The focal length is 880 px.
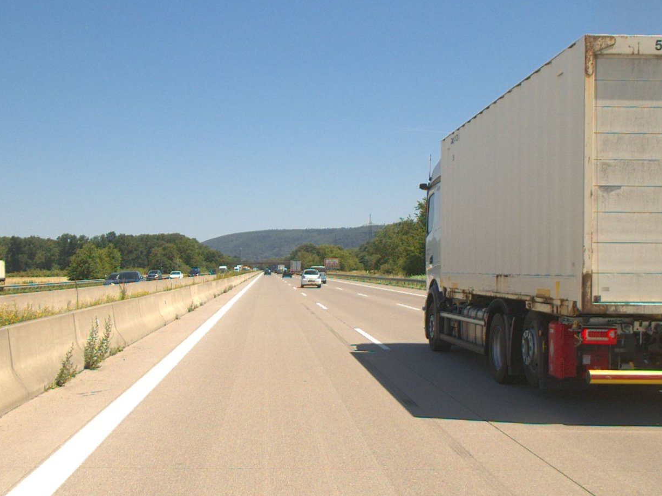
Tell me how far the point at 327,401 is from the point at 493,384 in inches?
117

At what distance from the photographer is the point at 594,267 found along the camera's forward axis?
8.80 meters

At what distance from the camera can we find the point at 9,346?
32.5ft

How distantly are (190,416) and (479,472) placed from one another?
3.46 meters

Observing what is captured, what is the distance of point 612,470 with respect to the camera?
6.92 metres

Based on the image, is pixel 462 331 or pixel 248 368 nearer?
pixel 248 368

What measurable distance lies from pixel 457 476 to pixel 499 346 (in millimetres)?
6272

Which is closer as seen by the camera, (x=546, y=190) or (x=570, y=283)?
(x=570, y=283)

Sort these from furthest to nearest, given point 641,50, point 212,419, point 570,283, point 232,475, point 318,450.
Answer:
1. point 570,283
2. point 212,419
3. point 641,50
4. point 318,450
5. point 232,475

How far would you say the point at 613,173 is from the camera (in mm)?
8413

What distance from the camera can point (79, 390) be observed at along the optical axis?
10805mm

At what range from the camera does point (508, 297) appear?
41.4 feet

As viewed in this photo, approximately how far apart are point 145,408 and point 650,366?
530 cm

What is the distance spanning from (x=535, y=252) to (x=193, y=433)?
4859 mm

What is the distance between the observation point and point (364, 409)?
31.9 feet

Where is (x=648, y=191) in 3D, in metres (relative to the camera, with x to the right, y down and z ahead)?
(2.83, -0.48, 8.01)

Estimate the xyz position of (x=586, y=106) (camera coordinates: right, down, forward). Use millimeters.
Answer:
(2594, -1372, 9117)

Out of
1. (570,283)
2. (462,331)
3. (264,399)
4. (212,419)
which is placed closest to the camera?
(212,419)

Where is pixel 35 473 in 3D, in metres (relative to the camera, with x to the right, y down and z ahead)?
(-2.19, 1.60, 6.39)

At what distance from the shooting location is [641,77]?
7.96 metres

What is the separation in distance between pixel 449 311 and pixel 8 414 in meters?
8.58

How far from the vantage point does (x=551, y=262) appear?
10255mm

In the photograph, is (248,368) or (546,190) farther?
(248,368)
